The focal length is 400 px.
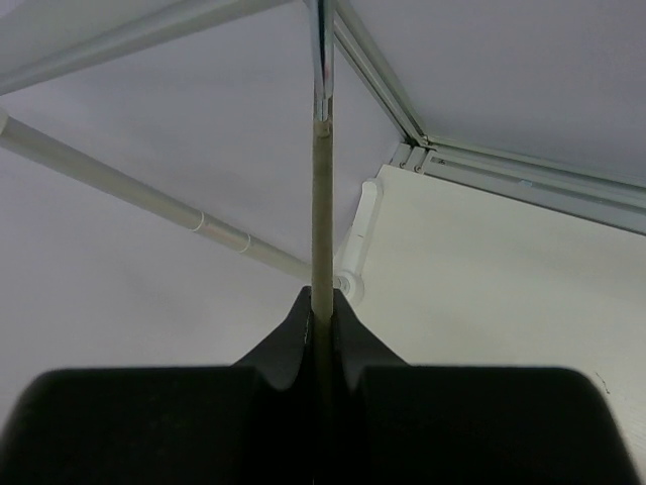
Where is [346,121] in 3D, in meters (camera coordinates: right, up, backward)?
(0.029, 0.183, -0.578)

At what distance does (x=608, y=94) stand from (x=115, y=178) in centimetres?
46.6

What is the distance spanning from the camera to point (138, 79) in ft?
1.190

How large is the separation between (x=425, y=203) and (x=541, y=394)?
596mm

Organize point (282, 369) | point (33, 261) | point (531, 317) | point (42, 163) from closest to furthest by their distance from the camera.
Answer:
1. point (282, 369)
2. point (42, 163)
3. point (33, 261)
4. point (531, 317)

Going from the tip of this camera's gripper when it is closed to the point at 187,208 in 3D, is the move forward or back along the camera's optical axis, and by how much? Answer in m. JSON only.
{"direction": "forward", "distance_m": 0.208}

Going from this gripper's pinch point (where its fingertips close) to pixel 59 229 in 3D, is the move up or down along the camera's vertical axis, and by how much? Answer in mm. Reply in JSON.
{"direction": "up", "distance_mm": 35}

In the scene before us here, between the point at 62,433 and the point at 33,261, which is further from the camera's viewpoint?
the point at 33,261

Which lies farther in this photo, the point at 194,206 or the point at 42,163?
the point at 194,206

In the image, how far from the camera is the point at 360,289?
613 millimetres

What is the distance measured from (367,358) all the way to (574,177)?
56.2 centimetres

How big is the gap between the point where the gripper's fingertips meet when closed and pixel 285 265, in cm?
33.9

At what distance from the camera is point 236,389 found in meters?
0.034

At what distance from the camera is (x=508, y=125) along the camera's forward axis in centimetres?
53.3

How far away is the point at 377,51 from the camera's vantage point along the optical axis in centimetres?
51.7

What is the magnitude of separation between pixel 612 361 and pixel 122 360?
21.51 inches

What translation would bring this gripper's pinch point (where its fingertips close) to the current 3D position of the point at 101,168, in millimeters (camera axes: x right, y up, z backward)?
(-165, 77, -140)

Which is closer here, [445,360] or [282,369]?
[282,369]

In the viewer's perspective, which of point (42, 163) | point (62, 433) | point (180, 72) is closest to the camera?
point (62, 433)

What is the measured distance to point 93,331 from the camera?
1.360 ft

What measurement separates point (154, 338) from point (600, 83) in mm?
555

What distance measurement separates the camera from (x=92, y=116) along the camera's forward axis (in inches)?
13.65

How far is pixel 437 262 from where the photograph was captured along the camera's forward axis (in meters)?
0.569

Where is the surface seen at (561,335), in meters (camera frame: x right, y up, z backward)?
(0.274, -0.104, -0.458)

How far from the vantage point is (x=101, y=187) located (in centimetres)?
29.4

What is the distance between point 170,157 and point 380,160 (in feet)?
1.191

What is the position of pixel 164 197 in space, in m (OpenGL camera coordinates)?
(-0.139, 0.042, -0.336)
